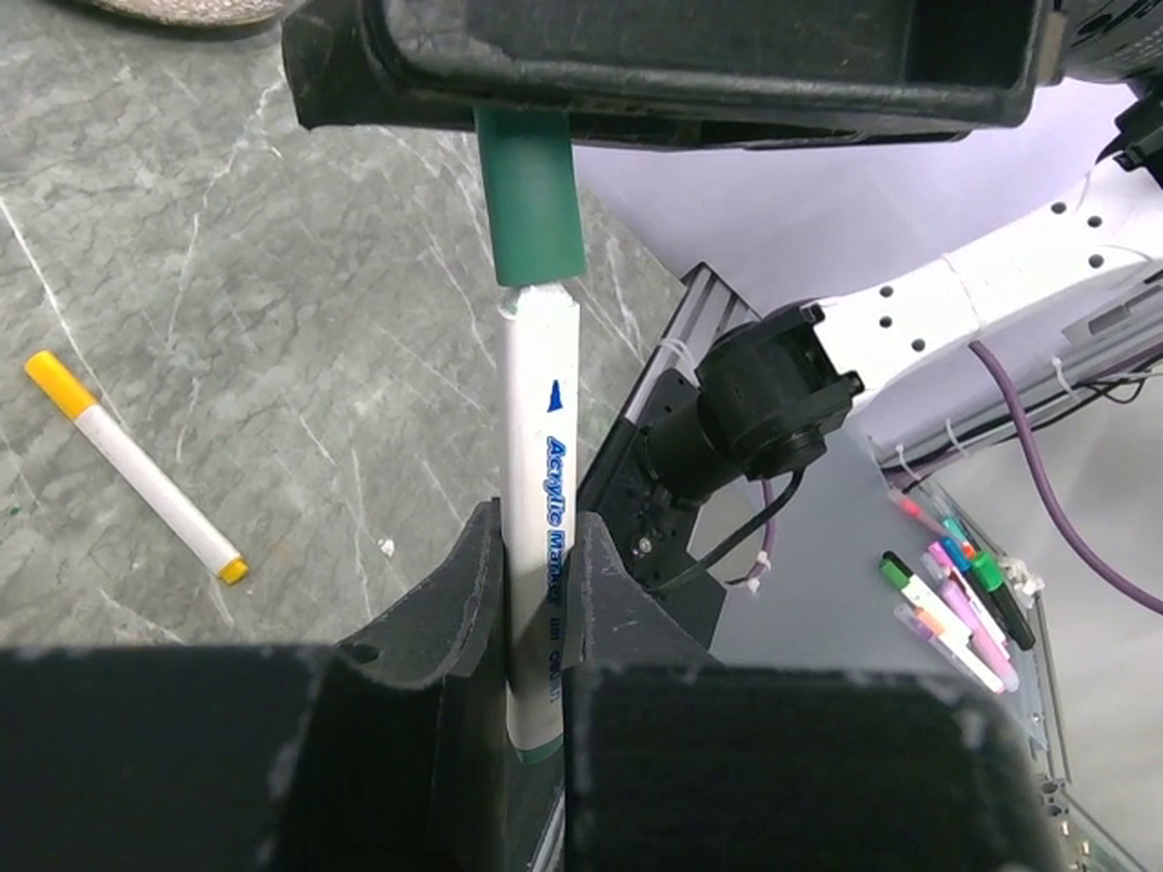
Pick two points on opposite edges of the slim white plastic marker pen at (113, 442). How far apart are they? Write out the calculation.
Physical span ≈ 12.5 cm
Opposite edges: (32, 356), (241, 578)
Span in pixels = √((241 - 32)² + (578 - 356)²) = 305 px
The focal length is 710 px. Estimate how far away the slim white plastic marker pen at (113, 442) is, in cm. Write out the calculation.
Distance = focal length × physical span / span in pixels = 710 × 12.5 / 305 = 29.1 cm
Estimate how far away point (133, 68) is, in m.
0.40
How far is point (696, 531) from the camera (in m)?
0.50
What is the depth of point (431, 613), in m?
0.09
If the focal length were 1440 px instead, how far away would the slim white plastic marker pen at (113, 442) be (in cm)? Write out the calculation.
Distance = focal length × physical span / span in pixels = 1440 × 12.5 / 305 = 59.0 cm
